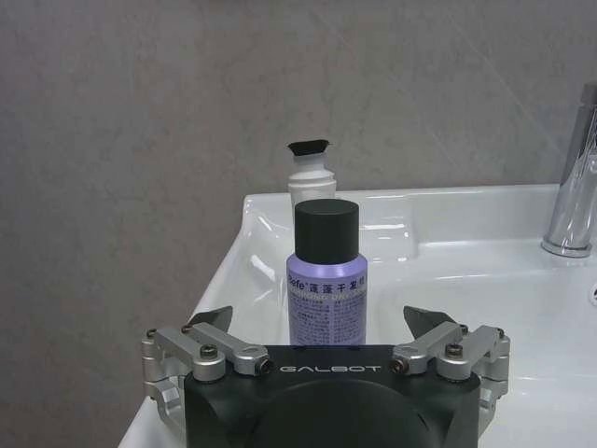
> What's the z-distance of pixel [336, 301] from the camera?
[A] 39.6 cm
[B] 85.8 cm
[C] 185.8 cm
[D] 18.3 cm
D
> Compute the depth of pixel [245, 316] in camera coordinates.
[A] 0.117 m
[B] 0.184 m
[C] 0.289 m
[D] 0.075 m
C
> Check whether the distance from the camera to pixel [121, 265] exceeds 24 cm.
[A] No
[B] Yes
B
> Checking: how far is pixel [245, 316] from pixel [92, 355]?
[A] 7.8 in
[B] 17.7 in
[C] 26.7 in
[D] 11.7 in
B
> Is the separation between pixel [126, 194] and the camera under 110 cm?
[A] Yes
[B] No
A
